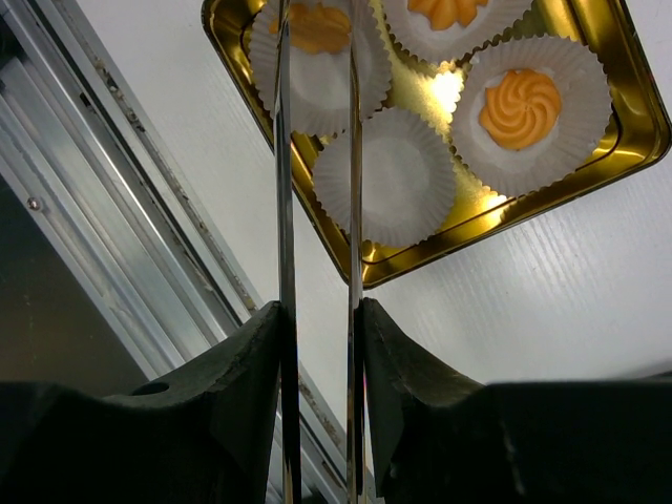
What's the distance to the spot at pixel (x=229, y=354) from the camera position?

Close to 9.4 centimetres.

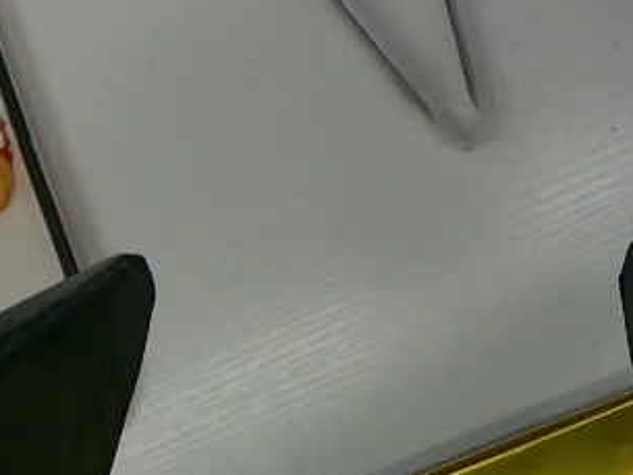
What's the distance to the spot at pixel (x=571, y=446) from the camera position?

Close to 34.1 centimetres.

